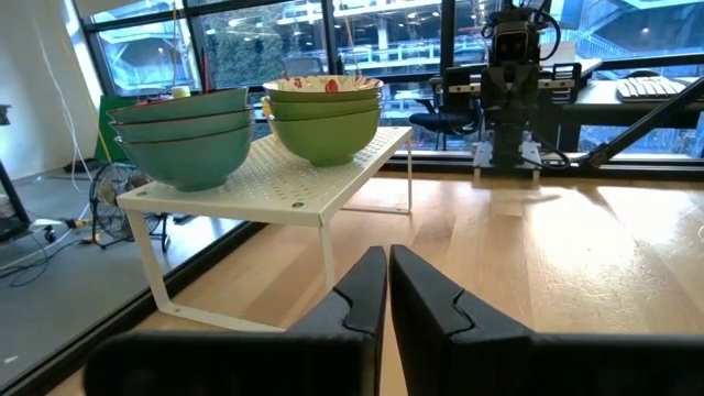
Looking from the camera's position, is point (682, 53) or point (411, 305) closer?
point (411, 305)

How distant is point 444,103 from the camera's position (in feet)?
1.92

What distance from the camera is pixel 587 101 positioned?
3.110ft

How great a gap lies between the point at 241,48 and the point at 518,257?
365.5 centimetres

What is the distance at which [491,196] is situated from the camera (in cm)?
64.2

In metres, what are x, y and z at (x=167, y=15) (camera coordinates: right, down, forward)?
(-1.940, -1.918, 3.648)

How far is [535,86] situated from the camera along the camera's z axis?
21.29 inches

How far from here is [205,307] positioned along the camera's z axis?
0.41 meters

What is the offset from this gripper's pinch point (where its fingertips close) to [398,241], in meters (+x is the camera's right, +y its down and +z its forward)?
(0.052, 0.038, 0.398)

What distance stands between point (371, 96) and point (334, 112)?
4.0cm

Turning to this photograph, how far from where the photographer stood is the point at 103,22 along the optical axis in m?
3.98

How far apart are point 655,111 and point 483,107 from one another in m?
0.29

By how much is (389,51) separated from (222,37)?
1712 millimetres

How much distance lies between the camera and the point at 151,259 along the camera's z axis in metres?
0.38

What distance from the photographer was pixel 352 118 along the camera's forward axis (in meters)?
0.33

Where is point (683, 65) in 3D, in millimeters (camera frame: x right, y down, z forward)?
(2173, -899, 2337)

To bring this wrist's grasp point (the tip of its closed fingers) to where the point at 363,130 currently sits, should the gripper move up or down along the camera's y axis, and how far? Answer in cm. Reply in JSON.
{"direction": "up", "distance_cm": 8.9}

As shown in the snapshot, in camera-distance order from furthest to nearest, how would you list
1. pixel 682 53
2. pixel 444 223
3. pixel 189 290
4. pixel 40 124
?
1. pixel 40 124
2. pixel 682 53
3. pixel 444 223
4. pixel 189 290

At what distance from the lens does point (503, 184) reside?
0.70m

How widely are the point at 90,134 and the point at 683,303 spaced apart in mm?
5478

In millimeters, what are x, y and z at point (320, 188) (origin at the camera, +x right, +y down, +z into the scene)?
(-30, -11, 313)

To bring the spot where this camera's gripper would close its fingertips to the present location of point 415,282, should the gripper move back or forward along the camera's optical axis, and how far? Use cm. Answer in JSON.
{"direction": "back", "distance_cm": 3.1}

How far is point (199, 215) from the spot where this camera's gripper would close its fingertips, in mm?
248

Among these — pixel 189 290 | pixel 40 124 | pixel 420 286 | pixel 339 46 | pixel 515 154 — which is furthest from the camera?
pixel 40 124

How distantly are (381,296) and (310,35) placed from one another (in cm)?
350.8

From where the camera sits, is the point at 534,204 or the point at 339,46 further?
the point at 339,46
